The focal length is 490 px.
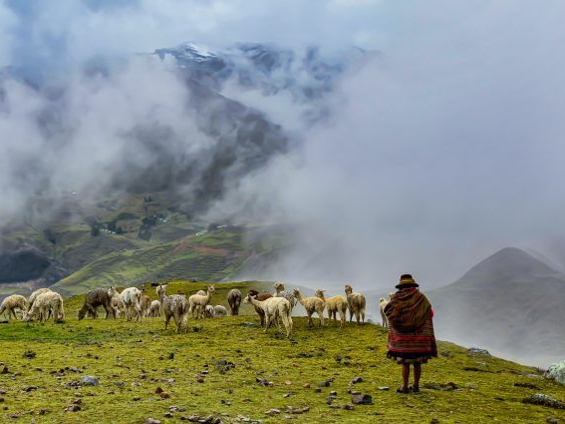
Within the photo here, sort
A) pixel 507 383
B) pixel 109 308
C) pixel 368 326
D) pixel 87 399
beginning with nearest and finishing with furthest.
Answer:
pixel 87 399 → pixel 507 383 → pixel 368 326 → pixel 109 308

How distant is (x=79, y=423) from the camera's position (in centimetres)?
1288

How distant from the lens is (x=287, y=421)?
13.6 meters

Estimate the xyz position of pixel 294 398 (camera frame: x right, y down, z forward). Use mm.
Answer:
(409, 6406, 16676)

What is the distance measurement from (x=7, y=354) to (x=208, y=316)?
100ft

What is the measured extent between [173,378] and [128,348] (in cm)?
861

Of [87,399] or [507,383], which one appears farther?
[507,383]

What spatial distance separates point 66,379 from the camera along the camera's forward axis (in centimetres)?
1849

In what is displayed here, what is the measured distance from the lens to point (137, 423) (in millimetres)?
12832

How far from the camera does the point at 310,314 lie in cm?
3819

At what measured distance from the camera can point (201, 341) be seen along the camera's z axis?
30.1m

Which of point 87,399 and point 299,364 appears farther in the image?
point 299,364

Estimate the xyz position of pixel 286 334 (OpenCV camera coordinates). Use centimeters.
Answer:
(27, 853, 3372)

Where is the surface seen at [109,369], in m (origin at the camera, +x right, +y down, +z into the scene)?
(-7.47, 6.80, 20.80)

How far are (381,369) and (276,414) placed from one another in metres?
10.3

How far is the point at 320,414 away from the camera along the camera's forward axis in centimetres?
1459

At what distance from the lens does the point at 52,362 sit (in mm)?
22213

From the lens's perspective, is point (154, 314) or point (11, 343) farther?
point (154, 314)

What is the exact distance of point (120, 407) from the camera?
574 inches

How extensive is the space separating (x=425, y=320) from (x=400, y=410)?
3.51 meters

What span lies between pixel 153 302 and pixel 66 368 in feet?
119

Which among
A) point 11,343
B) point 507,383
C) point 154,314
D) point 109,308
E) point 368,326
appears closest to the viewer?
point 507,383

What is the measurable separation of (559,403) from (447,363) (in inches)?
343
